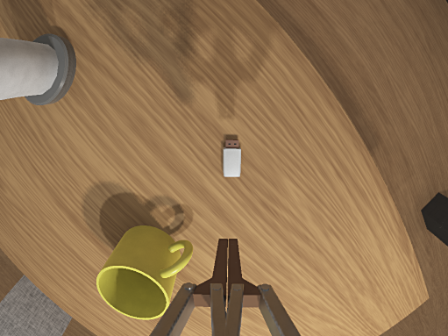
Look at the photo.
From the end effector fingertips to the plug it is 4 inches.
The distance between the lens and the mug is 9 inches.
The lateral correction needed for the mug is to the left.
